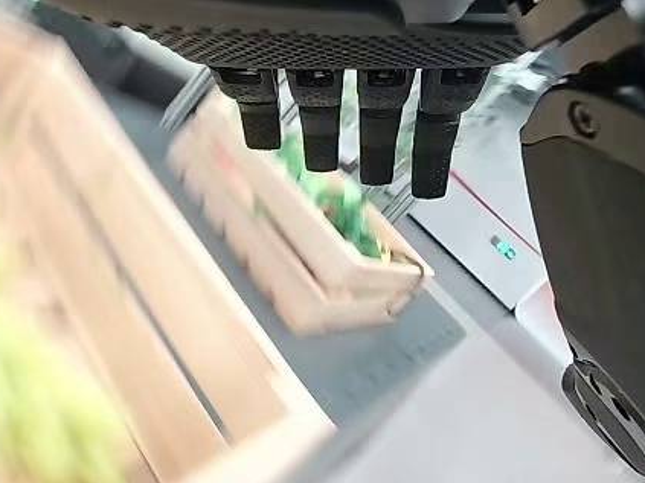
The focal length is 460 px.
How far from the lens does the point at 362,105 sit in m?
0.14

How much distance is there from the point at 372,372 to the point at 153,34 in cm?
63.7

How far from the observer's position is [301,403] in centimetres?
30.7

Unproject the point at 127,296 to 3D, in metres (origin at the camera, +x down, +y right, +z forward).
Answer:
(0.042, -0.154, 0.377)

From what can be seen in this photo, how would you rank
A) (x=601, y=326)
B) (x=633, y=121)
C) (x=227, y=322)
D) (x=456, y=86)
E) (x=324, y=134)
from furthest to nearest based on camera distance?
(x=227, y=322) > (x=324, y=134) > (x=456, y=86) > (x=601, y=326) > (x=633, y=121)

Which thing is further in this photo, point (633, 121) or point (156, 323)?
point (156, 323)

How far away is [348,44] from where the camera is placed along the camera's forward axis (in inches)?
3.17

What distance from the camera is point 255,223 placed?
660mm

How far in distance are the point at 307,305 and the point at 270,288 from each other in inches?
2.43

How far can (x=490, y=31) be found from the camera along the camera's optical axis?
69mm

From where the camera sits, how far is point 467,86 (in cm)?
11.7

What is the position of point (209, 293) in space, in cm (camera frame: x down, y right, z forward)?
(3.7, -8.2, 34.5)

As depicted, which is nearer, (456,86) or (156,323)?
(456,86)

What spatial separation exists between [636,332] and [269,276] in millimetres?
582

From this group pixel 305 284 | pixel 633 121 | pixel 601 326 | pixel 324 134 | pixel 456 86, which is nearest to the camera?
pixel 633 121

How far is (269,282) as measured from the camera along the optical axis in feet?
2.08

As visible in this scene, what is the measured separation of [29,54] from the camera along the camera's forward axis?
0.42 metres

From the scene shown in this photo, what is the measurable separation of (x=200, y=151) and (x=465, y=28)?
0.72 m

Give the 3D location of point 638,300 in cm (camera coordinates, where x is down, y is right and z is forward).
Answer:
(0.8, 4.3, 6.3)

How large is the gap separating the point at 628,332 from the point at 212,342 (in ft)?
1.00

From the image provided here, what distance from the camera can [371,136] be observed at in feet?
0.53

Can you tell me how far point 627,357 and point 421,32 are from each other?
0.06 meters

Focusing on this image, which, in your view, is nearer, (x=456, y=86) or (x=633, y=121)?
(x=633, y=121)
